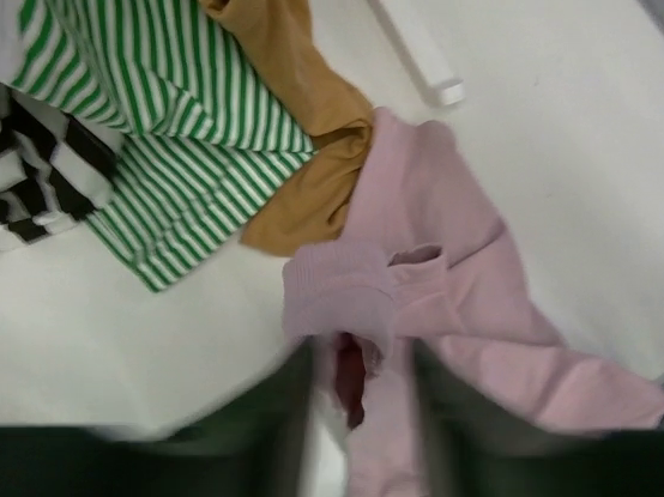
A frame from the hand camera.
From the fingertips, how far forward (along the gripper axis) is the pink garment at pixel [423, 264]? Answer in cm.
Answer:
16.6
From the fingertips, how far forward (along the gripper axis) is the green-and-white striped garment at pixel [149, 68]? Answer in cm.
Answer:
20.1
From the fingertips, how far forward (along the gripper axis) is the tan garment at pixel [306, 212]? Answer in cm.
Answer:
20.5
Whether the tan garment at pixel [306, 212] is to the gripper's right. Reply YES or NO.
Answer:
NO.
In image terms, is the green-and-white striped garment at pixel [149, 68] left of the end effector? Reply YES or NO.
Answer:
YES.
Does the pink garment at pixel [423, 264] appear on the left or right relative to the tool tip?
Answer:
right
